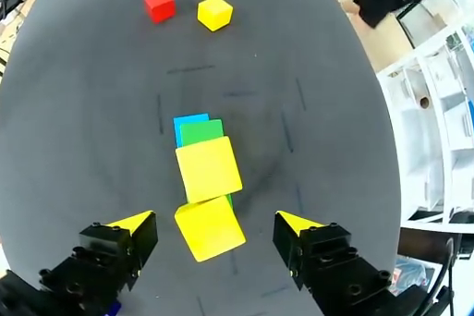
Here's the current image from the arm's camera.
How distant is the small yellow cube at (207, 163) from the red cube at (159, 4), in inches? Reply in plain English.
The distance of the red cube at (159, 4) from the small yellow cube at (207, 163) is about 8.2 in.

